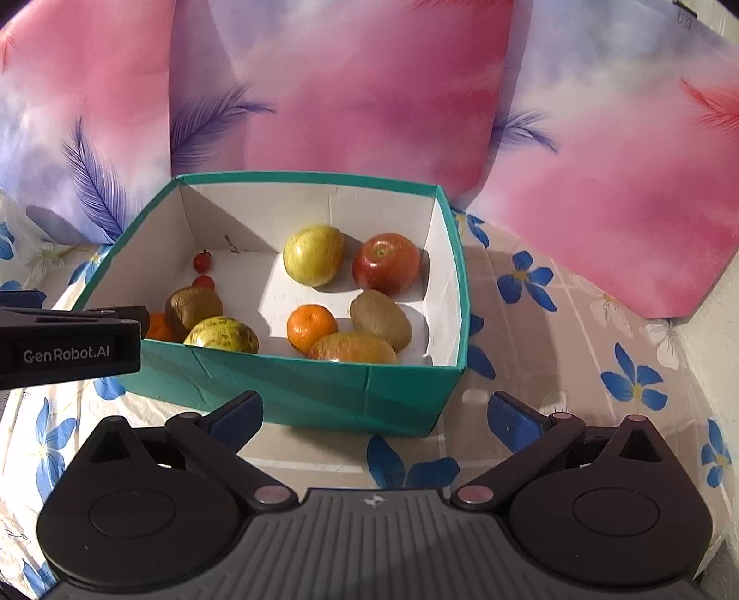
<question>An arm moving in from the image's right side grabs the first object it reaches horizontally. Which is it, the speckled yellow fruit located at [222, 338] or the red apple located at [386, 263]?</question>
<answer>the red apple</answer>
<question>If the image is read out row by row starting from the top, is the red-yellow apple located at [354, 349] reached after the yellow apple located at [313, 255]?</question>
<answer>yes</answer>
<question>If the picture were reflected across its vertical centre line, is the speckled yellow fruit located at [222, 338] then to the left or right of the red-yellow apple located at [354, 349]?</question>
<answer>right</answer>
